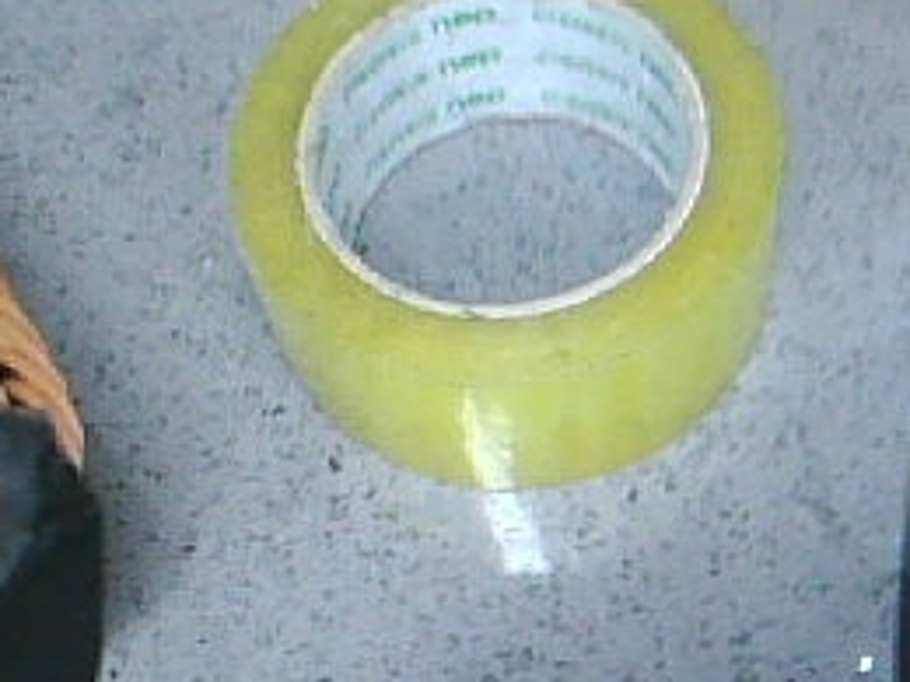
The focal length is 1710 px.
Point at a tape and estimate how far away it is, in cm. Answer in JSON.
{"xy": [474, 29], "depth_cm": 37.4}
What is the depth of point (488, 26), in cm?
37.4
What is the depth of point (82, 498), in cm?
10.5
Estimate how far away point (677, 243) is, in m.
0.325
